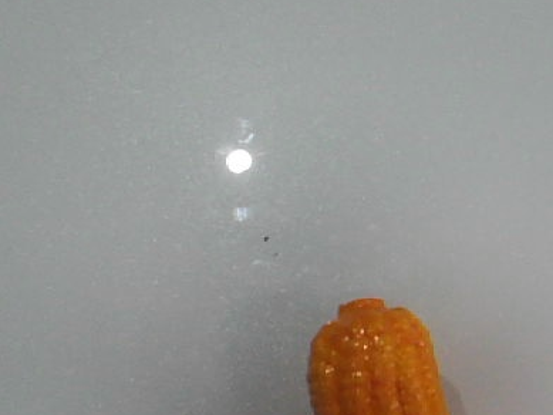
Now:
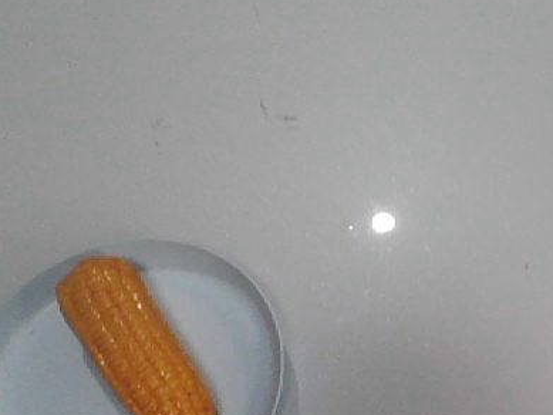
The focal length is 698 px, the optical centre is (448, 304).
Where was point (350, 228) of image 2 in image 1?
out of view
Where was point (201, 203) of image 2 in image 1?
out of view
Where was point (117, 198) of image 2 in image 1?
out of view
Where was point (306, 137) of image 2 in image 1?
out of view
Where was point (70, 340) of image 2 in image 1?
out of view
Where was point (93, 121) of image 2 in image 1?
out of view
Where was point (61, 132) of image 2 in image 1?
out of view
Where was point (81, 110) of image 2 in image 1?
out of view
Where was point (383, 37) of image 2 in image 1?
out of view
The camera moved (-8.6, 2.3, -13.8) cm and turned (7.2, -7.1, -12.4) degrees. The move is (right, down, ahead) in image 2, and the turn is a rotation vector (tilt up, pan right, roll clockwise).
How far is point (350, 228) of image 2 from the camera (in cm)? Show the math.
Same point in image 1: out of view, so can't triangulate
Depth by eye: about 45.6 cm
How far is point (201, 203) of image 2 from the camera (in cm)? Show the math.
Same point in image 1: out of view, so can't triangulate
Depth by eye: about 46.3 cm
